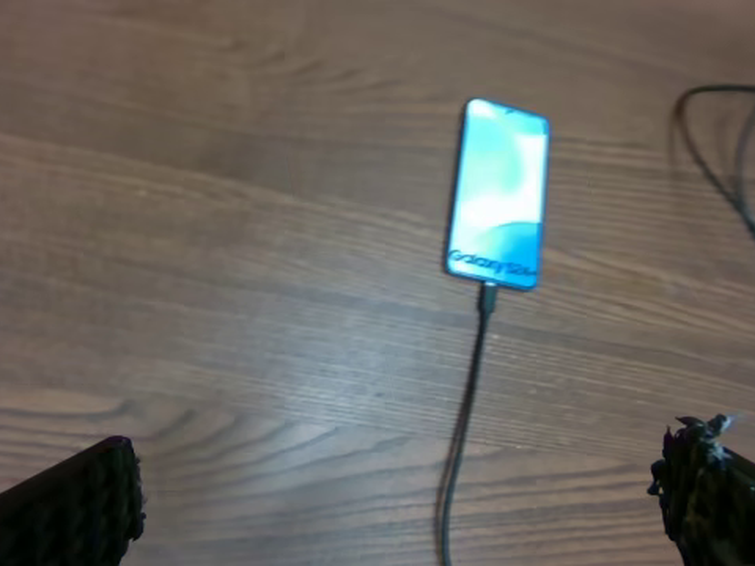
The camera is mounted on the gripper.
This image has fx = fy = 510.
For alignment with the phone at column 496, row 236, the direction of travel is right.
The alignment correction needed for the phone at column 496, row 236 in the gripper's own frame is 85 mm right and 70 mm down.
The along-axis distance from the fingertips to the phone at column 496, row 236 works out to 304 mm.
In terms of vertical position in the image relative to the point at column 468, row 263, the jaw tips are further down.
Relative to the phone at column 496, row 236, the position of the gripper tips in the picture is lower.
